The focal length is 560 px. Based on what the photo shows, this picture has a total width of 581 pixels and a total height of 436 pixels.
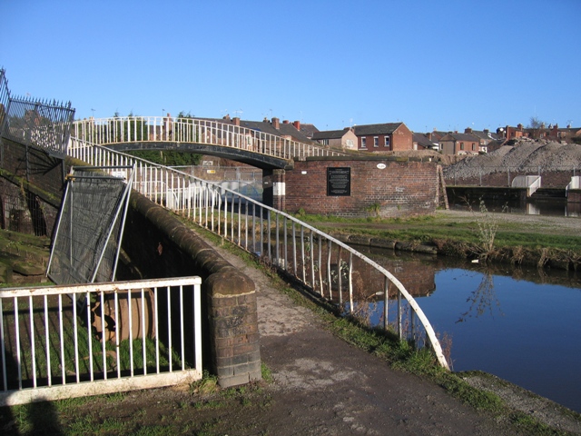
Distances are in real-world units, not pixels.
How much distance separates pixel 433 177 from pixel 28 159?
49.6ft

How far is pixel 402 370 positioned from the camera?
17.4 ft

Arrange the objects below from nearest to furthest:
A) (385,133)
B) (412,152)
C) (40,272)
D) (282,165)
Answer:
(40,272), (282,165), (412,152), (385,133)

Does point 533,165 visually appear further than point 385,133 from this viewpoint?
No

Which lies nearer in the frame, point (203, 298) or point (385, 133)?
point (203, 298)

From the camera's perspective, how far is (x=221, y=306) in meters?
4.72

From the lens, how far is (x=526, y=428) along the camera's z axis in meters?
4.13

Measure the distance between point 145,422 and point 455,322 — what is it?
608 cm

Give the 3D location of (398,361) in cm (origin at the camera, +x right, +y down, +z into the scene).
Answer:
(106, 142, 551)

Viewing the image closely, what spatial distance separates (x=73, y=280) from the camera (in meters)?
7.82

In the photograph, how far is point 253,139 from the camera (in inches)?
910

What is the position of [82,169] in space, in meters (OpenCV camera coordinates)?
(-3.74, -0.87, 9.99)

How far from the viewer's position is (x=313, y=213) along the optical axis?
2217 cm

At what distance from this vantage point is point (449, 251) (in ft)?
49.1

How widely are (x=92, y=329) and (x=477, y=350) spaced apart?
16.4 ft

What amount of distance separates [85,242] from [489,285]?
817 cm

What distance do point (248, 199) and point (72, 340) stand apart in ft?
15.5

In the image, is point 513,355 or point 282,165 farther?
point 282,165

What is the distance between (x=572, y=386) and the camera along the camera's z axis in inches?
247

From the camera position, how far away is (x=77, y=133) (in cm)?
1805

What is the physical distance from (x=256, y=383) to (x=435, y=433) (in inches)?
62.2

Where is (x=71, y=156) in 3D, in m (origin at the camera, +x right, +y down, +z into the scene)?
(-5.06, -1.41, 12.85)

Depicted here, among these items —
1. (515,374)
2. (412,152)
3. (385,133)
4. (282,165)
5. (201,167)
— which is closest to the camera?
(515,374)
